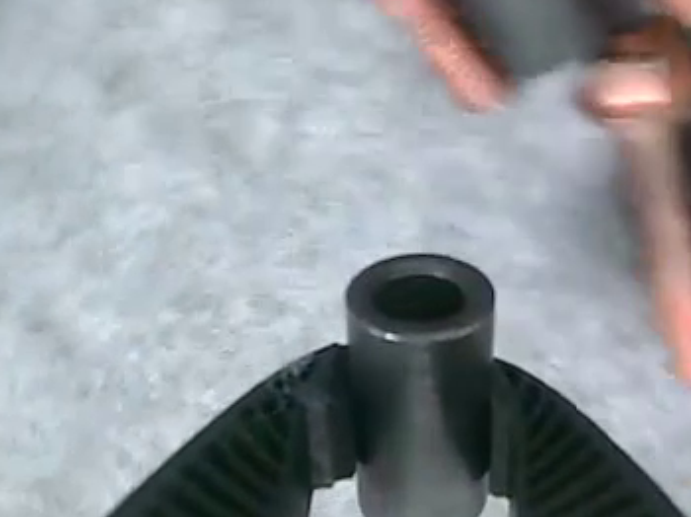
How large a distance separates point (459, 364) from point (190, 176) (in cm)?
7.5

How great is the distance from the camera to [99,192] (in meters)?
0.175

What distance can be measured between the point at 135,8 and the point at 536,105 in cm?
6.8

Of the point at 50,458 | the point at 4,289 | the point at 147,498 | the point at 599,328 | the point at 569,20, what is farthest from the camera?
the point at 50,458

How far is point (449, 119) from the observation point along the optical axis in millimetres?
151

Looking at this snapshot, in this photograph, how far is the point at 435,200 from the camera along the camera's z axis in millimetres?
161

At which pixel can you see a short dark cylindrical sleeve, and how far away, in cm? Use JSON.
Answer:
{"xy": [421, 435], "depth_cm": 11.8}

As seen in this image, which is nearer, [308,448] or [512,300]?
[308,448]

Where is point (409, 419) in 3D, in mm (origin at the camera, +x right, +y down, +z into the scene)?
(8, 21, 117)

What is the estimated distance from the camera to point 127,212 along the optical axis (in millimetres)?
176

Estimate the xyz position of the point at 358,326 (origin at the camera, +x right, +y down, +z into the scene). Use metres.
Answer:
(0.002, 0.009, 0.116)

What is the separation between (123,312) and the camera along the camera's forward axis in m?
0.190

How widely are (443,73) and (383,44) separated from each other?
0.43 inches

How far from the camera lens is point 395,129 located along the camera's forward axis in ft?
0.508

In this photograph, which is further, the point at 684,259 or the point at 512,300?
the point at 512,300

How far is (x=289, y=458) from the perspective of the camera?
0.361 ft

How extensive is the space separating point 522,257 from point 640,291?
0.024m

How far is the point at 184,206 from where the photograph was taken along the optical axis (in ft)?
0.566
